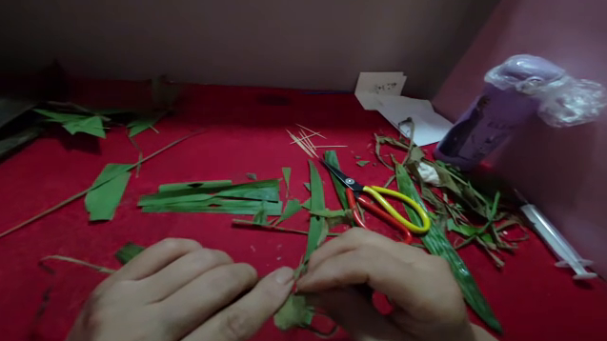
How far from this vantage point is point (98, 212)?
0.335m

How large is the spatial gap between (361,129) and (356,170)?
0.354 feet

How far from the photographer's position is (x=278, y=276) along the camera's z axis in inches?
7.76

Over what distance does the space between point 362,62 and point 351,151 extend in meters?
0.278

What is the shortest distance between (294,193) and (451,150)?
0.246 meters

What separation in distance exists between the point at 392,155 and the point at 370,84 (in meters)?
0.238

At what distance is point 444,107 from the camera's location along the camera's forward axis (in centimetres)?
57.0

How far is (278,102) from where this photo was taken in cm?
52.9

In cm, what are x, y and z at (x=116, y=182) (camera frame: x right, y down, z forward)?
(-21.0, 1.5, 35.9)

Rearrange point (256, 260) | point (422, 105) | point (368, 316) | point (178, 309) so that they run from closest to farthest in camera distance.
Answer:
point (178, 309), point (368, 316), point (256, 260), point (422, 105)

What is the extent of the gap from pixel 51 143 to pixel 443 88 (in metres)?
0.645

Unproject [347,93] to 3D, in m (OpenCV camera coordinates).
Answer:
(0.091, -0.207, 0.590)

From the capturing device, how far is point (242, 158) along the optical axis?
0.413 meters

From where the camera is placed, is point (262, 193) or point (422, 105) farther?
point (422, 105)

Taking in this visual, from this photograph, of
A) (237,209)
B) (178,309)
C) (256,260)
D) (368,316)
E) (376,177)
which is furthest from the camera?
(376,177)

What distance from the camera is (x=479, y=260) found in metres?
0.365

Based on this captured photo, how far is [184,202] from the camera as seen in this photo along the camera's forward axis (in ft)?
1.153

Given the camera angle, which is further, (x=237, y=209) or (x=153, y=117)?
(x=153, y=117)

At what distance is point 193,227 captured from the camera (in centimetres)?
33.8

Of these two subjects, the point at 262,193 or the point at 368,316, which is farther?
the point at 262,193

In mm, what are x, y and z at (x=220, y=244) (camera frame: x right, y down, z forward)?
(-79, 90, 327)

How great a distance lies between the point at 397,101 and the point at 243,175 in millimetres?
377

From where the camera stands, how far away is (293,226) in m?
0.352
